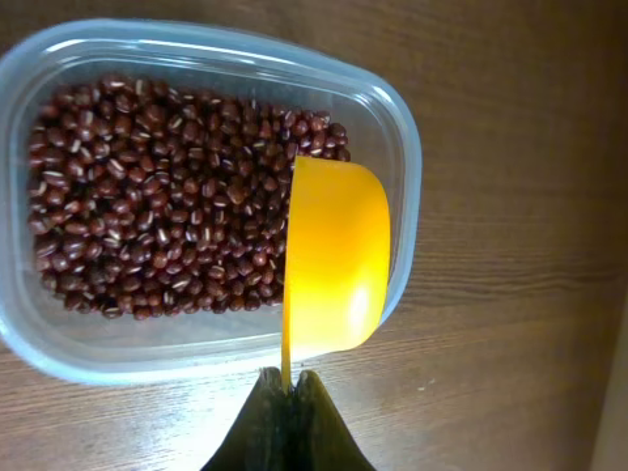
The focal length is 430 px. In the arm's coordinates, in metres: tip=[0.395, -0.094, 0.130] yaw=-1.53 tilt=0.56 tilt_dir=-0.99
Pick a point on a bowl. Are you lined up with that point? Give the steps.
Bowl: pixel (250, 76)
Going straight down, the gripper lands at: (194, 293)
Gap right in the image ≈ 0.017 m
Gap up in the image ≈ 0.081 m
Image right, in the arm's axes = (cos(yaw), sin(yaw)) = (cos(-1.53), sin(-1.53)) = (0.041, -0.999)
Image up, in the arm's axes = (-sin(yaw), cos(yaw)) = (0.999, 0.041)
Move = gap right * image right + gap up * image up = 0.017 * (0.041, -0.999) + 0.081 * (0.999, 0.041) = (0.082, -0.014) m
Target = tip + move = (0.395, -0.094) + (0.082, -0.014) = (0.477, -0.108) m
Length of the move = sqrt(0.082^2 + (-0.014)^2) = 0.083 m
Lined up (within 0.02 m)? 0.083 >= 0.02, so no
